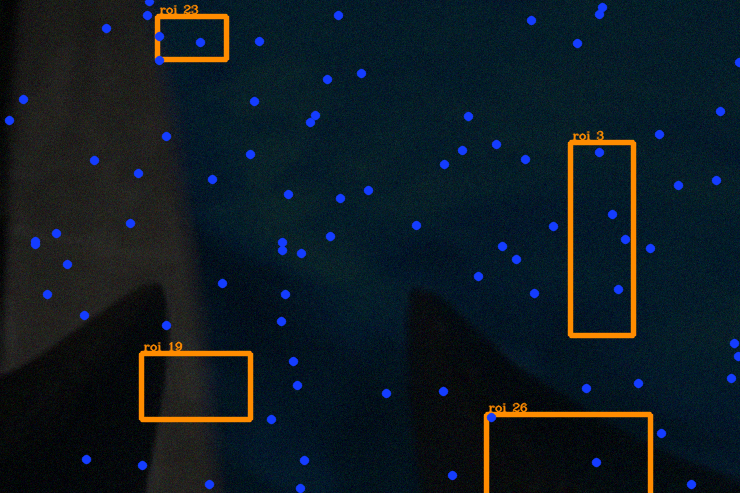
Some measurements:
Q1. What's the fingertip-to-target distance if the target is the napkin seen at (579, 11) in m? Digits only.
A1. 0.103

